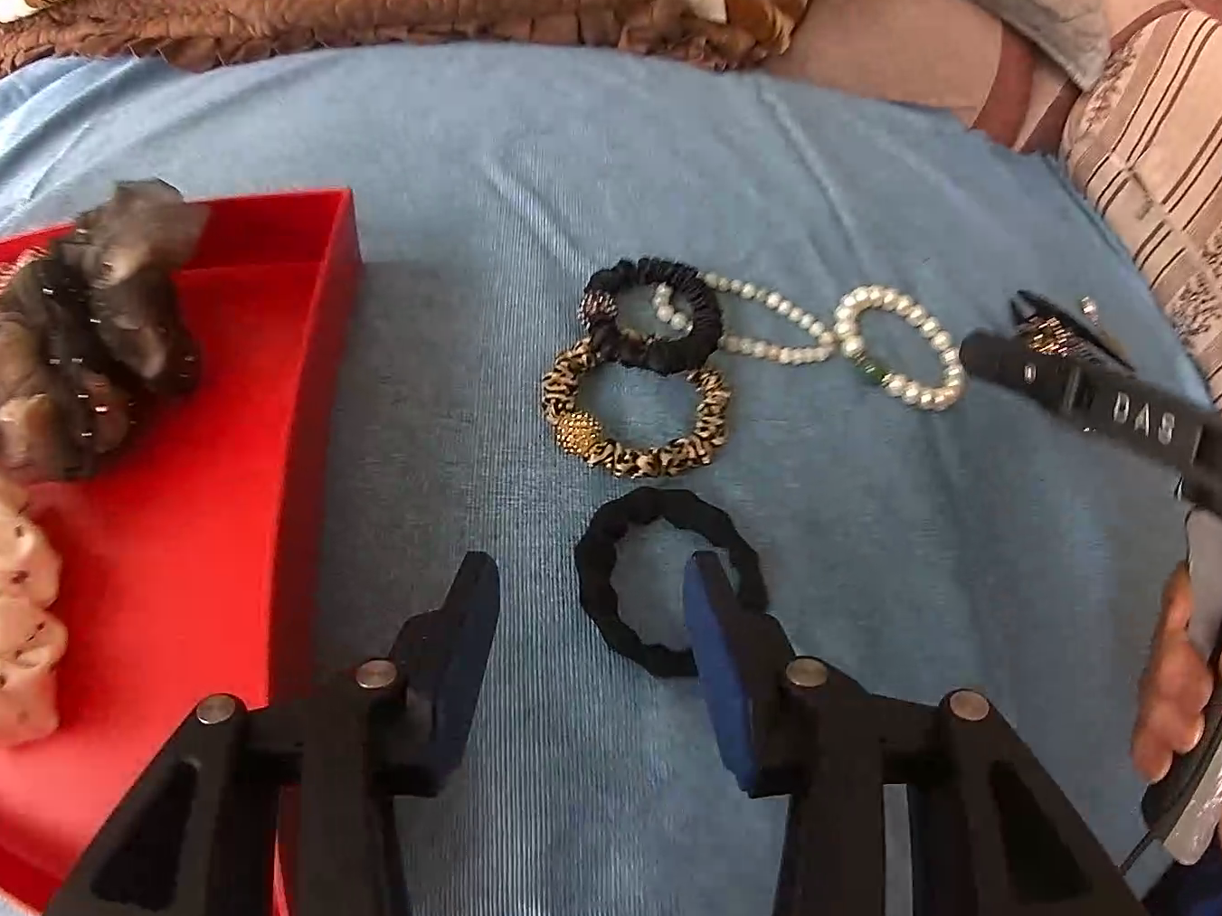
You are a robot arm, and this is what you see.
### distance camera the small black scrunchie seen at 620,344
I need it in inches. Reply in plain English.
The estimated depth of the small black scrunchie seen at 620,344 from the camera is 7.0 inches.

### How wide is the small black scrunchie seen at 620,344, for grasping purposes in inches? Reply in plain English.
From the image, the width of the small black scrunchie seen at 620,344 is estimated at 1.9 inches.

### how far between the red tray seen at 192,544 and the small black scrunchie seen at 620,344
I need it in inches. Reply in plain English.
In the real scene, the red tray seen at 192,544 and the small black scrunchie seen at 620,344 are separated by 5.8 inches, point to point.

### From where this photo was taken, how far away is the red tray seen at 192,544 in inches? Reply in plain English.
The red tray seen at 192,544 appears at a camera distance of 5.0 inches.

